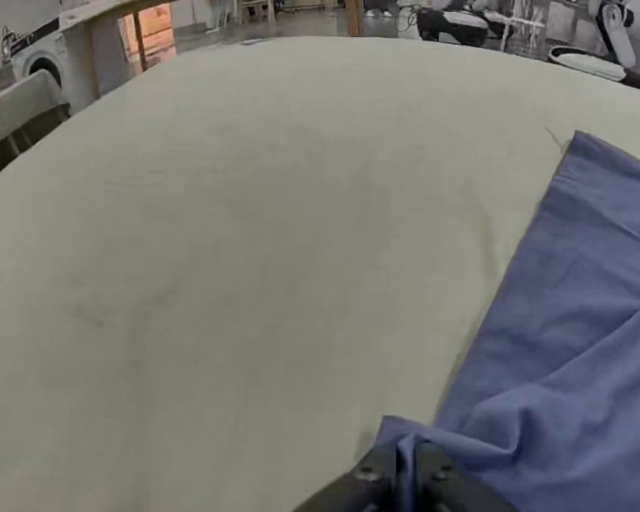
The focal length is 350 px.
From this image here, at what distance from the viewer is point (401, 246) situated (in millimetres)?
199

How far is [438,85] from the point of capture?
0.459m

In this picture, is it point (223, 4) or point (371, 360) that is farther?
point (223, 4)

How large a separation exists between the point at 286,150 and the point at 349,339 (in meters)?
0.209

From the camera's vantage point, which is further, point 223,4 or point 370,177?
point 223,4

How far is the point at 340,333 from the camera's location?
0.159 m

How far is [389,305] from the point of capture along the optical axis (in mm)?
168

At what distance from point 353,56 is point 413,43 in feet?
0.813

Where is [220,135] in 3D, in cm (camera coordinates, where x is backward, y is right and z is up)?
(-36.5, -11.0, 12.9)

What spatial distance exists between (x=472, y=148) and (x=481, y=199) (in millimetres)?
89

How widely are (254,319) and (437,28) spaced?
145.29 inches

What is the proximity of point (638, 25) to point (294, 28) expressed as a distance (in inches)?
176.45

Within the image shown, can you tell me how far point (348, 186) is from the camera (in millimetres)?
254

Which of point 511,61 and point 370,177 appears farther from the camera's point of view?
point 511,61

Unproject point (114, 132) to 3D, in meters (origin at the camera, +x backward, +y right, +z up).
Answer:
(-0.459, -0.309, 0.183)

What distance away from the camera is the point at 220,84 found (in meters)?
0.558

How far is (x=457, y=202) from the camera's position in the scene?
0.228 metres

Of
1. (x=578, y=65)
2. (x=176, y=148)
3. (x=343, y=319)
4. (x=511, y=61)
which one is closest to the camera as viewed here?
(x=343, y=319)

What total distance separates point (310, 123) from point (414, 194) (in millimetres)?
172

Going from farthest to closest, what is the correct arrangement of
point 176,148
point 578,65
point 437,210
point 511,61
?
point 578,65
point 511,61
point 176,148
point 437,210

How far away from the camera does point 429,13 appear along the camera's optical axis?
2.859 metres

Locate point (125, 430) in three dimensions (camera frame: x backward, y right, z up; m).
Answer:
(-0.133, -0.091, -0.073)

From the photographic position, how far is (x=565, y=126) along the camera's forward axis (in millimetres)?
348
